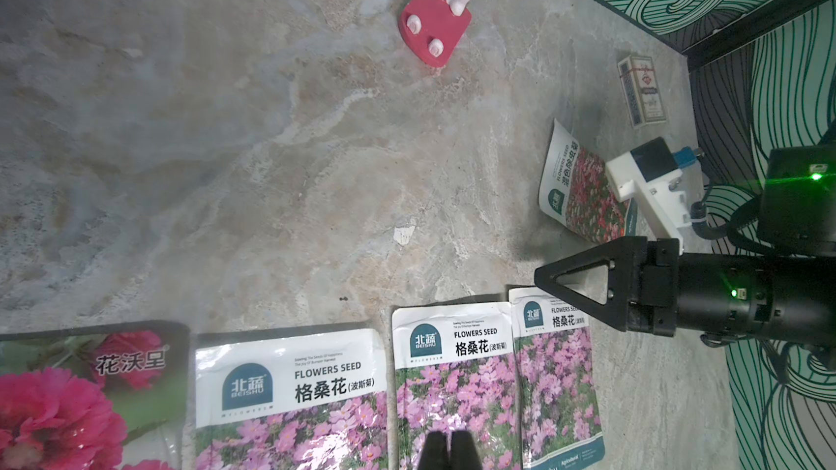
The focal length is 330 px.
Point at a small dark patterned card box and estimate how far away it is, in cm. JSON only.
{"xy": [642, 89], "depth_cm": 44.7}
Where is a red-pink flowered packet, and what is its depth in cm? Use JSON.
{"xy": [583, 188], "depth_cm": 38.2}
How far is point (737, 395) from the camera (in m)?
0.569
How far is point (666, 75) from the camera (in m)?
0.525
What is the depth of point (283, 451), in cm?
20.2
